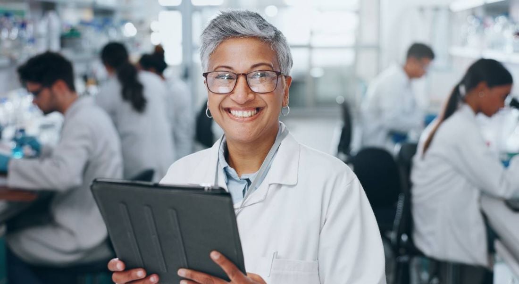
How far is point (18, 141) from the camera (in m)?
2.779
